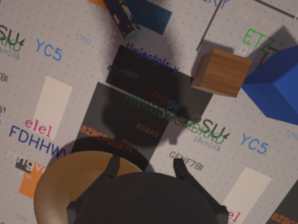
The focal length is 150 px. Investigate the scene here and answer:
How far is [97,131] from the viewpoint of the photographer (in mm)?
172

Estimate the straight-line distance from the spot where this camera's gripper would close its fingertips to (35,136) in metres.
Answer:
0.140

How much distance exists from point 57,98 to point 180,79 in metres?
0.139

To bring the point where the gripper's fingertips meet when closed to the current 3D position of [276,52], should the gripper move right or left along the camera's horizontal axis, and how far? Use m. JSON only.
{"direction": "right", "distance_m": 0.126}

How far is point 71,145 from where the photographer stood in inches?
6.93

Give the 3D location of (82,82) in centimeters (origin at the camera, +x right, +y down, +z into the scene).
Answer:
(-7.5, -3.2, 16.4)

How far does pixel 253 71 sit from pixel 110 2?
0.153 meters

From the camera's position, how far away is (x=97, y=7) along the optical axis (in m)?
0.151

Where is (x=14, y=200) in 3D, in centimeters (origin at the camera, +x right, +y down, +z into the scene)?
(-17.9, 11.7, 19.0)

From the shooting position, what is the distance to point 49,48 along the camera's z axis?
6.23 inches

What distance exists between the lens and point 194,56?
0.157m

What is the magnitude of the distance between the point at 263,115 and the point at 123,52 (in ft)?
0.530

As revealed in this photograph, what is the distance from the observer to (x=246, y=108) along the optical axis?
165mm

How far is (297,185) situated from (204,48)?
0.183 m

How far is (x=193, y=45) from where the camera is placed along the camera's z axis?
0.511 ft

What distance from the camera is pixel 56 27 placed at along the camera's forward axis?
154 millimetres

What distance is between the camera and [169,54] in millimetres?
158

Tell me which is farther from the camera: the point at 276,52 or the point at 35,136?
the point at 35,136

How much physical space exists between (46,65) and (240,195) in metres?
0.266

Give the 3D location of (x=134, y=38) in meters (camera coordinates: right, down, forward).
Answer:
(-0.016, -0.076, 0.155)

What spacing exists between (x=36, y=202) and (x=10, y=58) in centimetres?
16.6
